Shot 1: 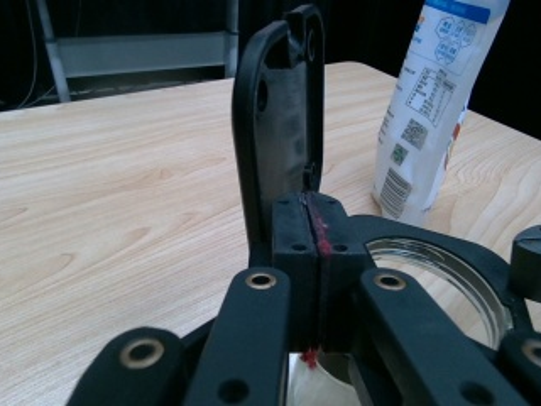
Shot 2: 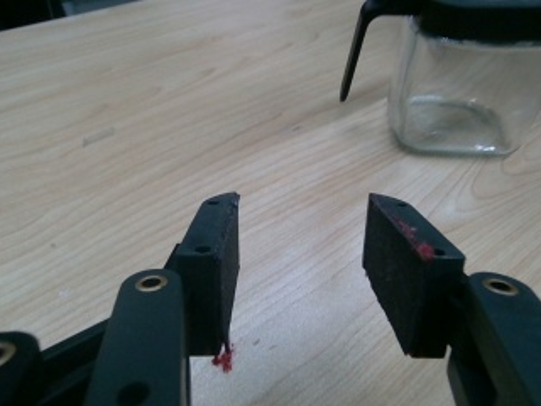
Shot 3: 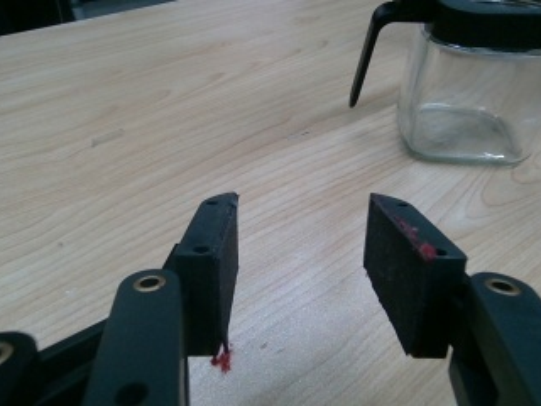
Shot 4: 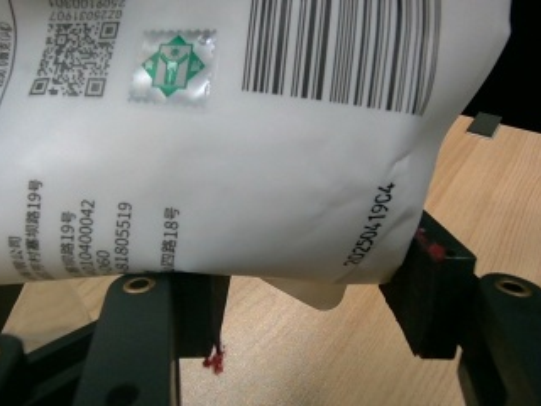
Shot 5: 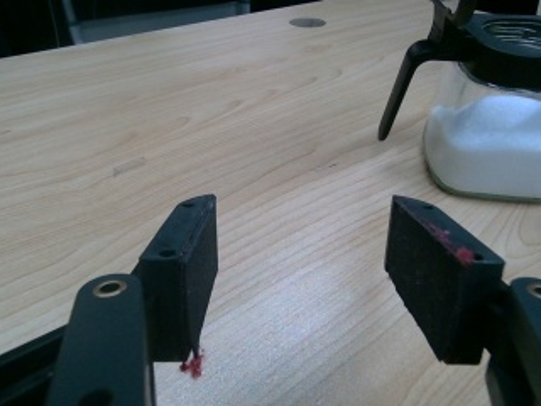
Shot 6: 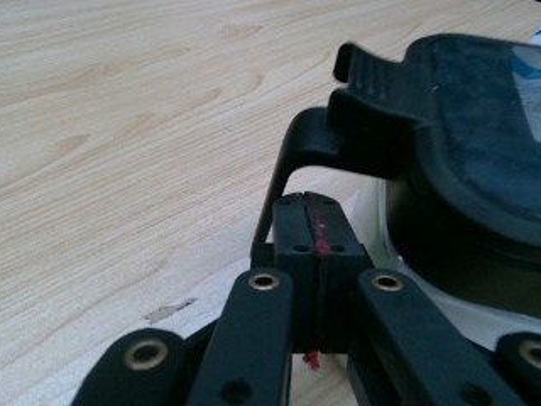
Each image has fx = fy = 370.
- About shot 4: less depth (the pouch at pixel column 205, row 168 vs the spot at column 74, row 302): The pouch at pixel column 205, row 168.
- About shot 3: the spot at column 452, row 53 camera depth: 0.17 meters.
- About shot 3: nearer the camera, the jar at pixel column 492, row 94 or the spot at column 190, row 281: The spot at column 190, row 281.
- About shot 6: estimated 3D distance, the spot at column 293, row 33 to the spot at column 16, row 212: 0.23 meters.
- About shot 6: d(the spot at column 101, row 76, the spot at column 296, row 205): 0.19 meters.
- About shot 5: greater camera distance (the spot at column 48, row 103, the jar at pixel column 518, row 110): The spot at column 48, row 103.
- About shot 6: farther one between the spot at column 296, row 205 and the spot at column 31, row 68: The spot at column 31, row 68.
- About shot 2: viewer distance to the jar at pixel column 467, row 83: 0.18 meters.
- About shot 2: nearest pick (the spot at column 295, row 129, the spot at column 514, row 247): The spot at column 514, row 247.
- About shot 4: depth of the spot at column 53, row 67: 0.06 meters.
